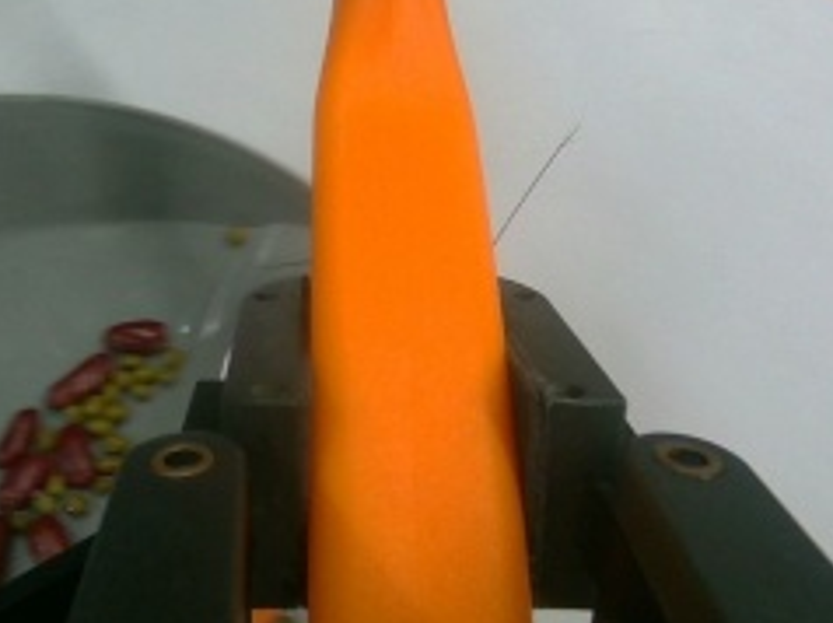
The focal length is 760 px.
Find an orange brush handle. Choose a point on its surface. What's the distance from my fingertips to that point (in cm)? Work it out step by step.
Where the fingertips would meet: pixel (380, 341), depth ≈ 11.2 cm
Orange brush handle: pixel (418, 593), depth ≈ 7.3 cm
Ahead = object depth - fingertip depth = 7.3 - 11.2 = -3.9 cm
Right of the fingertips ≈ 0.1 cm
Down from the fingertips ≈ 2.2 cm
Total distance = √(ahead² + right² + down²) = √((-3.9)² + 0.1² + 2.2²) = 4.5 cm
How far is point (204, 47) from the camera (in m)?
0.254
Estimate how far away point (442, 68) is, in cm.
11.8
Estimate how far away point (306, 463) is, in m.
0.079
